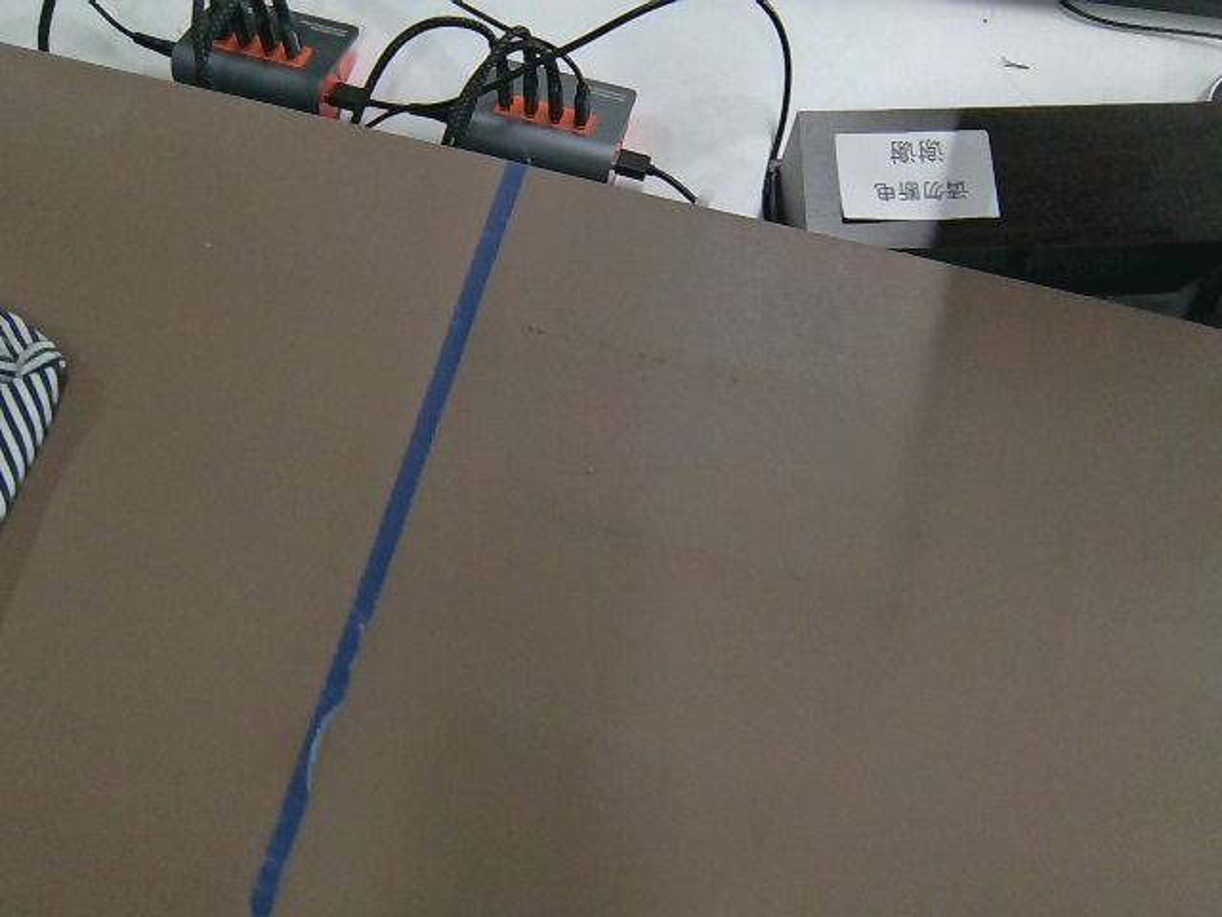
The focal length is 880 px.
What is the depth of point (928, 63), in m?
0.552
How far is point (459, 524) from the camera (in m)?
0.384
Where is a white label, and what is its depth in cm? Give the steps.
Location: (923, 172)
Endpoints: (838, 178), (992, 173)
Apparent span = √((992 - 838)² + (178 - 173)²) = 154 px
True span ≈ 7.9 cm
Depth = focal length · true span / apparent span = 880 · 7.9 / 154 = 45.1 cm
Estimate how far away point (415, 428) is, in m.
0.394
